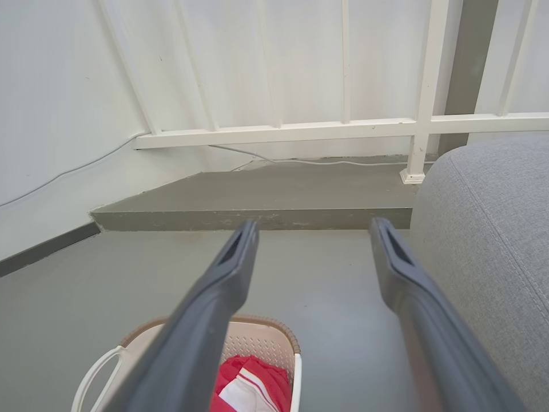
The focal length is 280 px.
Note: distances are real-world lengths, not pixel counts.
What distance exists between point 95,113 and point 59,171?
7.67 inches

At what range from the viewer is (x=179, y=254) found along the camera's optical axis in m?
0.815

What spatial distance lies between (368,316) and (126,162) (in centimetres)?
83.5

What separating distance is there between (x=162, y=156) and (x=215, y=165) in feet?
0.599

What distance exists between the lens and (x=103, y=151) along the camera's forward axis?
0.883 meters

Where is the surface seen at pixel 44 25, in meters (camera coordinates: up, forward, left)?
(0.431, 0.699, 0.549)

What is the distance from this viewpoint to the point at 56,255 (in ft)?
2.986

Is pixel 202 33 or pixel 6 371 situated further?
pixel 202 33

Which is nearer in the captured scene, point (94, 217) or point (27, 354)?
point (27, 354)

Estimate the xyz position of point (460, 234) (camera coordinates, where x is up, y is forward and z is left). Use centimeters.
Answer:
(-3.6, 32.2, -22.8)

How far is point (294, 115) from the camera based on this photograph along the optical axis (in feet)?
3.206

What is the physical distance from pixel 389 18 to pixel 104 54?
30.74 inches

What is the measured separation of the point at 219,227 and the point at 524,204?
0.736 metres

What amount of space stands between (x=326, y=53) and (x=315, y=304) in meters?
0.728

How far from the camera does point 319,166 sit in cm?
97.6

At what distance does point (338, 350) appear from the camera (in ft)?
1.686

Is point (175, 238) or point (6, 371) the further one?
point (175, 238)

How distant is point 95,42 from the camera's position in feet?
2.507

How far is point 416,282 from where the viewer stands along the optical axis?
0.241 ft

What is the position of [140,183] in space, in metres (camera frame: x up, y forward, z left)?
(0.076, 0.990, 0.440)

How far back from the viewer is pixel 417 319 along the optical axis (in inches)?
2.64
